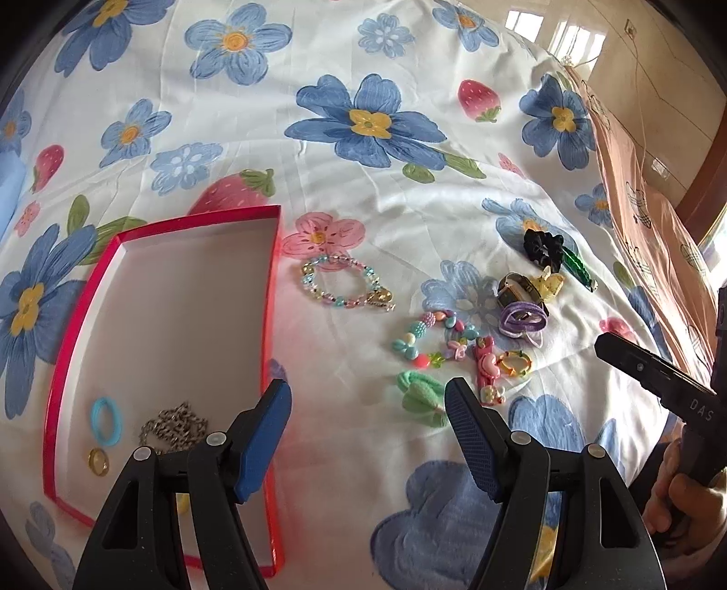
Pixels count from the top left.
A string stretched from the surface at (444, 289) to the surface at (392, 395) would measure 4.5 inches.
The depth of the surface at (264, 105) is 13.9 inches.
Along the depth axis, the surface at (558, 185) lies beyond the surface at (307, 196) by 9.0 inches.
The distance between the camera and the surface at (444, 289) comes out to 9.9 inches.
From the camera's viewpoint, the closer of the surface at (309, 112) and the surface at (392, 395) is the surface at (392, 395).
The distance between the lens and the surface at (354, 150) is 14.7 inches.
